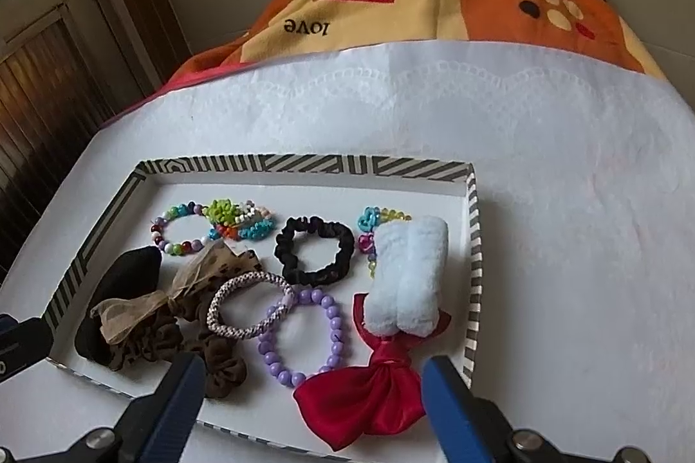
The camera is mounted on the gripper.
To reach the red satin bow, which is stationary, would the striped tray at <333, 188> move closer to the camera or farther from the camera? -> Closer
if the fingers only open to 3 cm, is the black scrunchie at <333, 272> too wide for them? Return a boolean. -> True
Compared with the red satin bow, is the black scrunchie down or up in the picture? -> Up
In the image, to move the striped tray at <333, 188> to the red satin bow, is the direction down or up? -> Down
